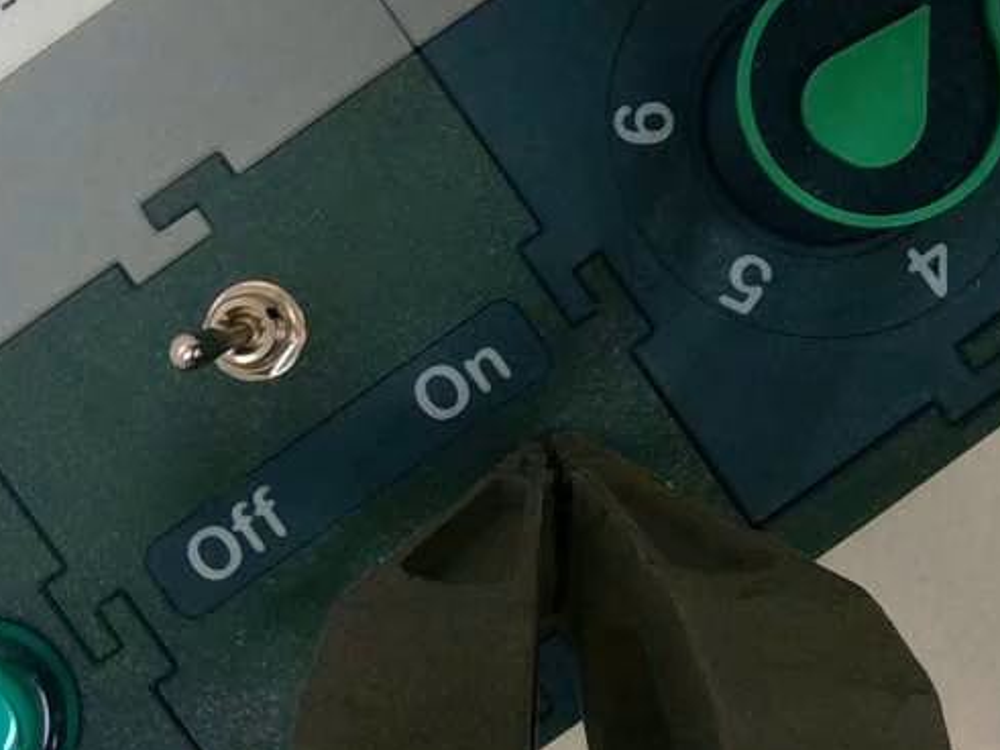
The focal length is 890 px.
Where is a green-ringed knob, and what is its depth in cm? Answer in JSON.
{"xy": [872, 90], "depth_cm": 12.8}
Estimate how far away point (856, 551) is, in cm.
23.0
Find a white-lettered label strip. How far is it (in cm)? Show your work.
Pixel: (341, 453)
Endpoints: (161, 588), (532, 330)
Size in pixels = √((532 - 161)² + (588 - 330)²) = 452 px
Actual size ≈ 7.7 cm
Depth = focal length · actual size / size in pixels = 890 · 7.7 / 452 = 15.2 cm
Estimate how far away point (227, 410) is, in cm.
14.9
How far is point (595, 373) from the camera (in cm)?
15.0
